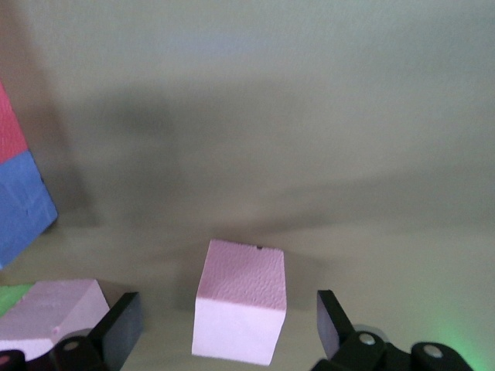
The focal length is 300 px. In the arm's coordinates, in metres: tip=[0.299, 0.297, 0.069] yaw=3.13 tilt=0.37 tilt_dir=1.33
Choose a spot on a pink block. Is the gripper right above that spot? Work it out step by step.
Pink block: pixel (241, 297)
Spot straight below the gripper: (242, 219)
Error right in the image ≈ 0.003 m
Error up in the image ≈ -0.028 m
Image right, in the arm's axes = (cos(yaw), sin(yaw)) = (cos(3.13), sin(3.13)) = (-1.000, 0.012)
Image up, in the arm's axes = (-sin(yaw), cos(yaw)) = (-0.012, -1.000)
Move = error right × image right + error up × image up = 0.003 × (-1.000, 0.012) + (-0.028) × (-0.012, -1.000) = (-0.003, 0.028) m
New position = tip + move = (0.299, 0.297) + (-0.003, 0.028) = (0.296, 0.325) m
Length of the move = √((-0.003)² + 0.028²) = 0.028 m
Lined up (within 0.02 m)? 0.028 ≥ 0.02, so no
